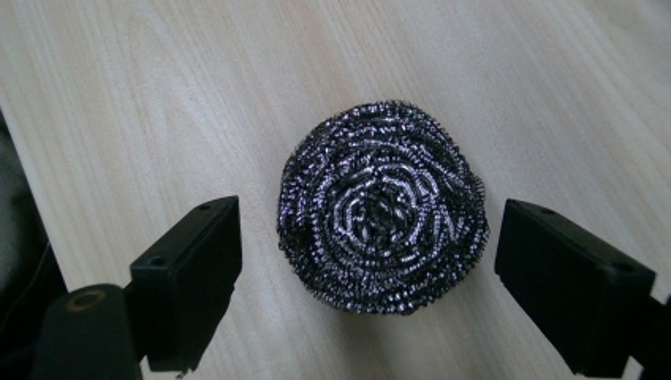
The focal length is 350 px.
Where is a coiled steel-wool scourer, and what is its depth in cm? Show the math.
Location: (383, 230)
Opposite edges: (318, 125), (438, 298)
Size in pixels = √((438 − 318)² + (298 − 125)²) = 211 px
True size ≈ 5.6 cm
Depth = focal length × true size / size in pixels = 350 × 5.6 / 211 = 9.3 cm
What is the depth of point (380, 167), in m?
0.09
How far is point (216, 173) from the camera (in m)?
0.13
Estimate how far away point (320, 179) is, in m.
0.09
